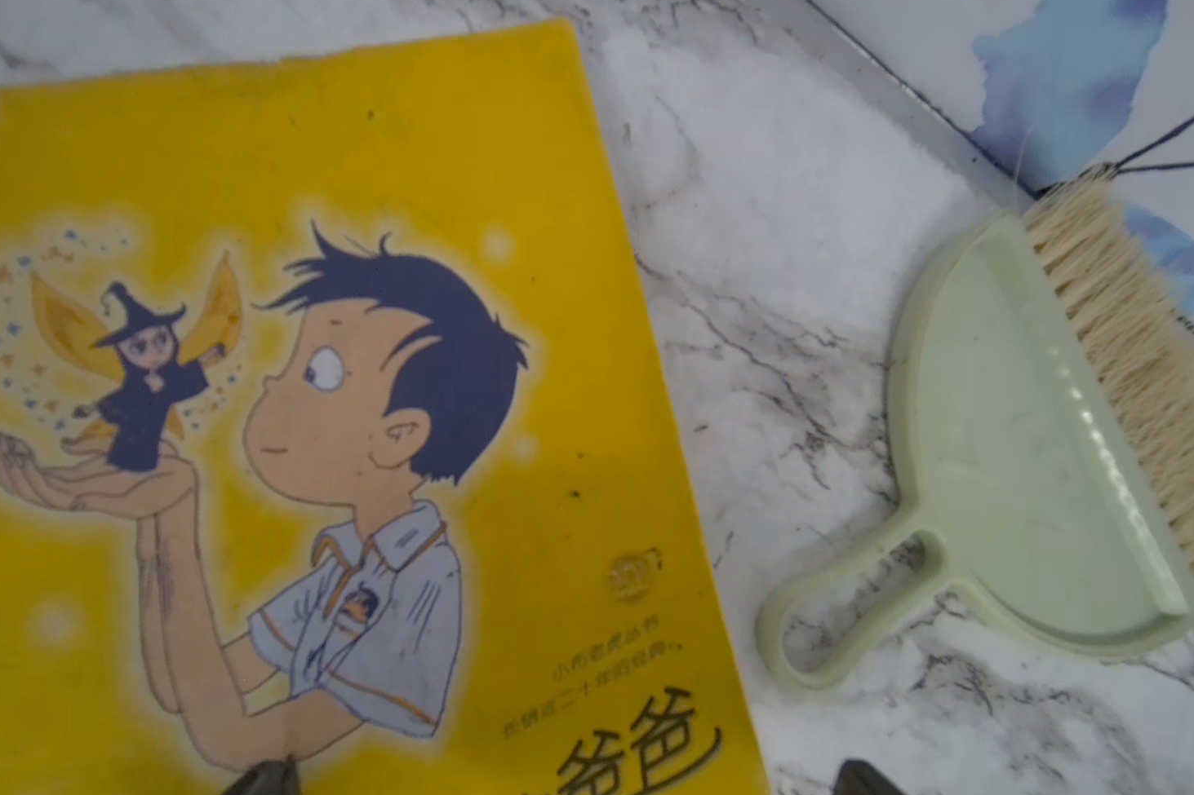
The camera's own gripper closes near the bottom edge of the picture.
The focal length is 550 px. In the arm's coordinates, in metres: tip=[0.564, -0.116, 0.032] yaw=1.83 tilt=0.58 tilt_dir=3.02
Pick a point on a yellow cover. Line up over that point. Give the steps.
Yellow cover: pixel (404, 506)
Spot straight below the gripper: (534, 752)
Offset right in the picture ≈ -0.024 m
Offset up in the picture ≈ 0.045 m
Picture right, in the arm's axes = (cos(yaw), sin(yaw)) = (cos(1.83), sin(1.83)) = (-0.256, 0.967)
Picture up, in the arm's axes = (-sin(yaw), cos(yaw)) = (-0.967, -0.256)
Move = offset right · picture right + offset up · picture up = -0.024 · (-0.256, 0.967) + 0.045 · (-0.967, -0.256) = (-0.037, -0.035) m
Goal = tip + move = (0.564, -0.116) + (-0.037, -0.035) = (0.527, -0.151) m
Length of the move = √((-0.037)² + (-0.035)²) = 0.051 m
Already lined up (within 0.02 m)? 0.051 ≥ 0.02, so no
